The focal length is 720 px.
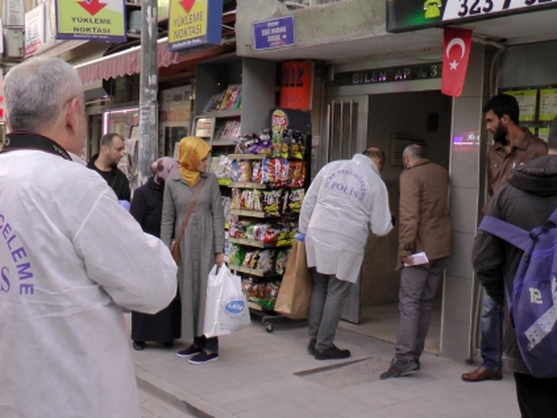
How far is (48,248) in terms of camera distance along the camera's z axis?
6.42 ft

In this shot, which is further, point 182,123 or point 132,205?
point 182,123

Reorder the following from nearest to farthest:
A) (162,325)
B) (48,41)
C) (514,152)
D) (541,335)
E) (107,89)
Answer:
(541,335) < (514,152) < (162,325) < (107,89) < (48,41)

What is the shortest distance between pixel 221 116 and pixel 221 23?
1302 millimetres

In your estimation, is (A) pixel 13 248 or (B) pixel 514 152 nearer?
(A) pixel 13 248

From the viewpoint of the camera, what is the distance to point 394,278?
858cm

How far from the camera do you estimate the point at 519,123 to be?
5.83 m

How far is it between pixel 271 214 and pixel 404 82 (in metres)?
1.83

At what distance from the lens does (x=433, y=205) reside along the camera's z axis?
5991mm

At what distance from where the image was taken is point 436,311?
8.72 m

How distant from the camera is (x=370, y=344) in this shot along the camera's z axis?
22.9 feet

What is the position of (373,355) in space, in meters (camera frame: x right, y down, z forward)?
(0.86, 1.33, 6.60)

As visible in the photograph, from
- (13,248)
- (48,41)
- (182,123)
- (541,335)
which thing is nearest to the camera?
(13,248)

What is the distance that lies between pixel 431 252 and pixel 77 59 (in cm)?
937

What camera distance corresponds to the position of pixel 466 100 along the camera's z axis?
612cm

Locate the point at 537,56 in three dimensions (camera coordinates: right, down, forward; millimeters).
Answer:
(2062, -1216, 5806)

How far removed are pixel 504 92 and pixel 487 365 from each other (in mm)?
2223

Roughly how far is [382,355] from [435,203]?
5.09ft

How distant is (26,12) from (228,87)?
9.81 meters

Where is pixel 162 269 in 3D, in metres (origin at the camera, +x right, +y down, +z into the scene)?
(-0.33, 0.17, 2.06)

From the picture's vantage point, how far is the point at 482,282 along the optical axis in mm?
3378

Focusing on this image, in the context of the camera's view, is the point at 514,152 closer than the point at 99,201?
No

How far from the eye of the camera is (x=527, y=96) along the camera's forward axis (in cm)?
587
